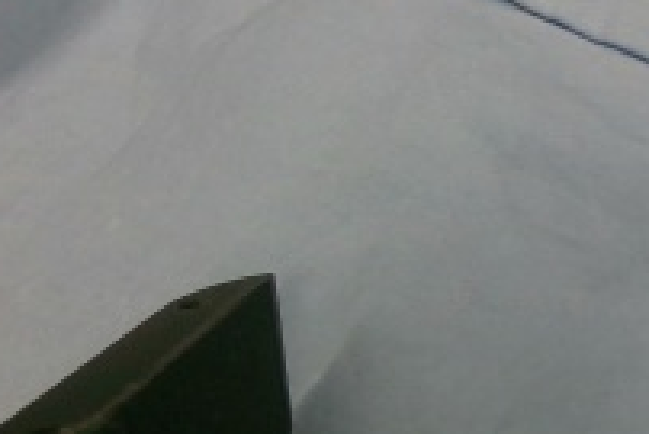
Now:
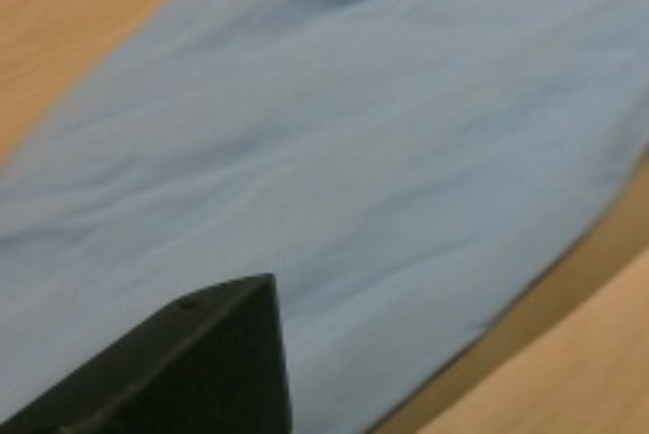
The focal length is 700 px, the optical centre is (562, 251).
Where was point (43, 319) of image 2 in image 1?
out of view
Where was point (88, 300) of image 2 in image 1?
out of view
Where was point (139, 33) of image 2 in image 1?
out of view
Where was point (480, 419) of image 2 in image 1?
out of view
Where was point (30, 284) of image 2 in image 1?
out of view
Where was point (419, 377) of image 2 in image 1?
out of view
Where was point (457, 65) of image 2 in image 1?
out of view
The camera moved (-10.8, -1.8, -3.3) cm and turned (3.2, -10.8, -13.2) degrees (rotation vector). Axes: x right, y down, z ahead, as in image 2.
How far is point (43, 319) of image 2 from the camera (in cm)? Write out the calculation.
In image 1: out of view, so can't triangulate
Depth by eye ≈ 15.7 cm
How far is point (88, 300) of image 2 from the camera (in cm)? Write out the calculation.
In image 1: out of view, so can't triangulate
Depth by eye ≈ 16.0 cm
